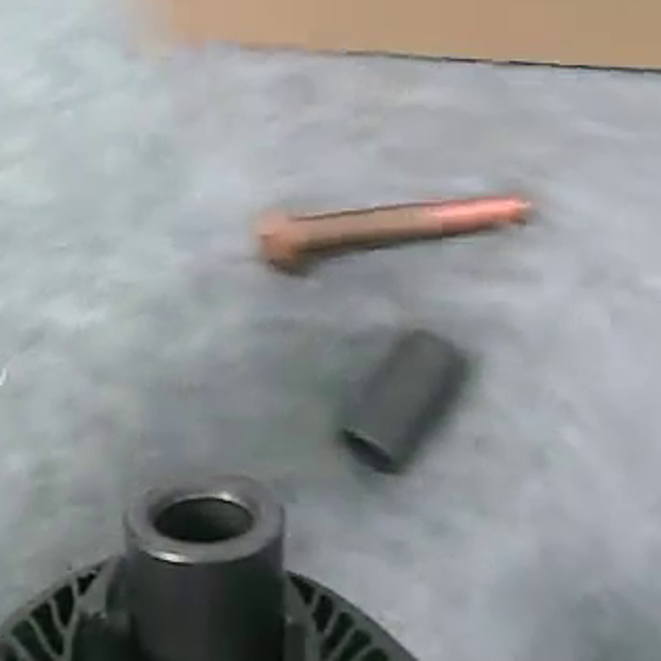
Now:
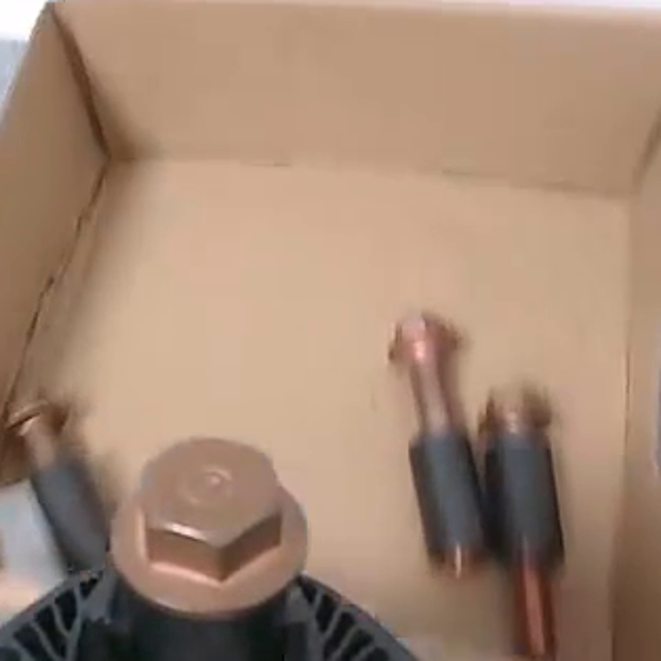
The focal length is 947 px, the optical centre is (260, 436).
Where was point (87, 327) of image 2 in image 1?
out of view
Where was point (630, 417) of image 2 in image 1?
out of view
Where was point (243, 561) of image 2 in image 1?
moved
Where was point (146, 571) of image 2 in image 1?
moved
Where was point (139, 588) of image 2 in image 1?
moved
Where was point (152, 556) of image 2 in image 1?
moved
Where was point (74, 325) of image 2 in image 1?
out of view
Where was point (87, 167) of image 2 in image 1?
out of view
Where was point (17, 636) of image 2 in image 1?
on the gripper
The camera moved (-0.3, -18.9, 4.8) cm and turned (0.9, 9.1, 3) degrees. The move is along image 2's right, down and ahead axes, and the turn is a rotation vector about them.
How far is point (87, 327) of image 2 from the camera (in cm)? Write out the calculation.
In image 1: out of view, so can't triangulate
Estimated depth ≈ 31.7 cm
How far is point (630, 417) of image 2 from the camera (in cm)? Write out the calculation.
In image 1: out of view, so can't triangulate
Estimated depth ≈ 28.7 cm
